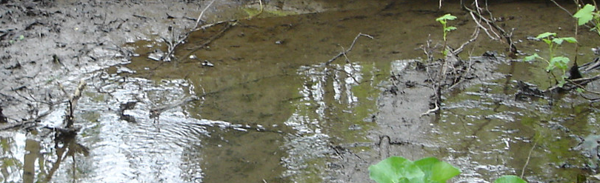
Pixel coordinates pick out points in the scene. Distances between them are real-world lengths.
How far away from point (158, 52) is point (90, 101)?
0.74m

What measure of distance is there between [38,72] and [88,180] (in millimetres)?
1141

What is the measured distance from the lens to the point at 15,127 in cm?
365

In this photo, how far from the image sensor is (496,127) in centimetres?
386

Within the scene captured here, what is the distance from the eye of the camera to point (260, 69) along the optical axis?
4422 mm

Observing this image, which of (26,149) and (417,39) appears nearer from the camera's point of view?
(26,149)

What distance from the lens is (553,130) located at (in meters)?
3.84

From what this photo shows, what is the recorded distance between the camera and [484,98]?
415cm

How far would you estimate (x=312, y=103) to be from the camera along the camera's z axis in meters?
4.03

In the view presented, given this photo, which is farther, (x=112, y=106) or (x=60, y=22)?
(x=60, y=22)

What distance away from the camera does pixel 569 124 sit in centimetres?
390

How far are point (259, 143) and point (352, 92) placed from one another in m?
0.71

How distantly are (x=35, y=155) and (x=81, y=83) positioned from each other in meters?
0.56

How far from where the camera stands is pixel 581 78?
422cm

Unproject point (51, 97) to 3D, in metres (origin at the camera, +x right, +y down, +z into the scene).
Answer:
(-1.21, 0.03, 3.96)

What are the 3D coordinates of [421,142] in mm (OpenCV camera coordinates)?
(518, 219, 3711)

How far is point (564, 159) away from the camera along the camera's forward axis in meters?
3.60

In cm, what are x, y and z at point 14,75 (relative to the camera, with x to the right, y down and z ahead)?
(-146, -8, 413)

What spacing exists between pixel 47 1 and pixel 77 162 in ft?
6.60

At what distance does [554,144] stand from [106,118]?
6.46ft
